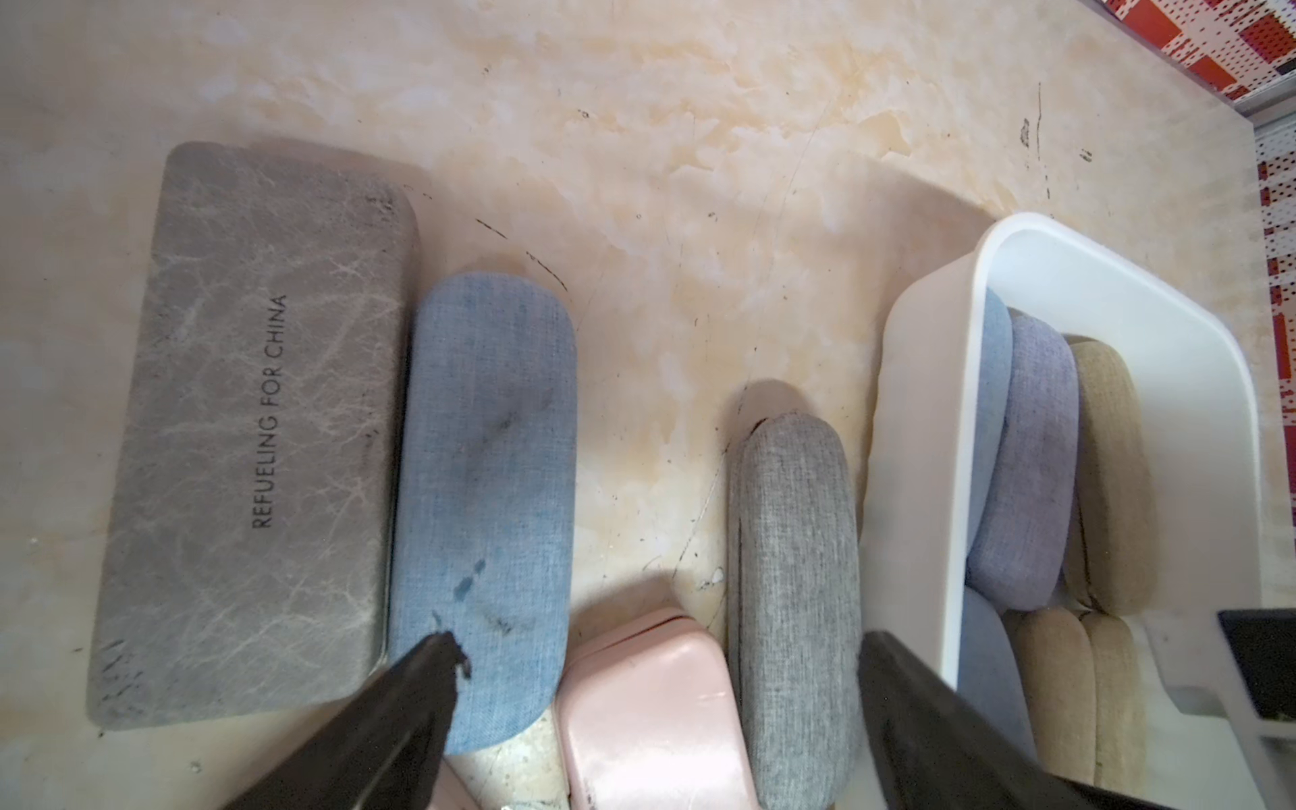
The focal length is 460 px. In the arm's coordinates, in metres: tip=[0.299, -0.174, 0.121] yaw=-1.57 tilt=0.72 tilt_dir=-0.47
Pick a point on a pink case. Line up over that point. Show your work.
Pink case: pixel (645, 710)
Where the gripper would land: (572, 579)
Gap right in the image ~ 0.029 m
Gap up in the image ~ -0.046 m
Image right, in the arm's axes = (cos(yaw), sin(yaw)) = (cos(-1.57), sin(-1.57)) = (0.001, -1.000)
Image up, in the arm's axes = (-sin(yaw), cos(yaw)) = (1.000, 0.001)
Move = gap right * image right + gap up * image up = 0.029 * (0.001, -1.000) + (-0.046) * (1.000, 0.001) = (-0.046, -0.029) m
Goal = tip + move = (0.299, -0.174) + (-0.046, -0.029) = (0.253, -0.203) m
Distance to move = sqrt((-0.046)**2 + (-0.029)**2) = 0.054 m
Lined up before moving (within 0.02 m)? 0.054 >= 0.02, so no
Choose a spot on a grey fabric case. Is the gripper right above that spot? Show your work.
Grey fabric case: pixel (794, 549)
Where the gripper would land: (572, 579)
Gap right in the image ~ 0.092 m
Gap up in the image ~ 0.007 m
Image right, in the arm's axes = (cos(yaw), sin(yaw)) = (cos(-1.57), sin(-1.57)) = (0.001, -1.000)
Image up, in the arm's axes = (-sin(yaw), cos(yaw)) = (1.000, 0.001)
Move = gap right * image right + gap up * image up = 0.092 * (0.001, -1.000) + 0.007 * (1.000, 0.001) = (0.007, -0.092) m
Goal = tip + move = (0.299, -0.174) + (0.007, -0.092) = (0.306, -0.266) m
Distance to move = sqrt(0.007**2 + (-0.092)**2) = 0.092 m
Lined up (within 0.02 m)? 0.092 >= 0.02, so no
